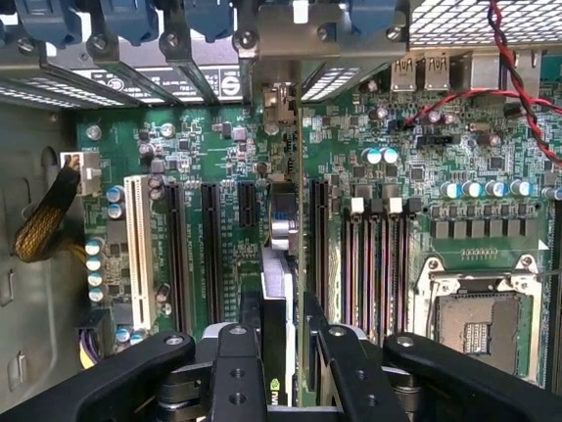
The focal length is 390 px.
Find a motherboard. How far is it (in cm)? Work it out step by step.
Location: (423, 235)
Edges: (84, 210), (553, 243)
Size in pixels = √((553 - 84)² + (243 - 210)²) = 470 px
True size ≈ 27.4 cm
Depth = focal length · true size / size in pixels = 390 · 27.4 / 470 = 22.7 cm
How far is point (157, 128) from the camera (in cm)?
21.7
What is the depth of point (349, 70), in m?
0.125
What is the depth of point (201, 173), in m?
0.219
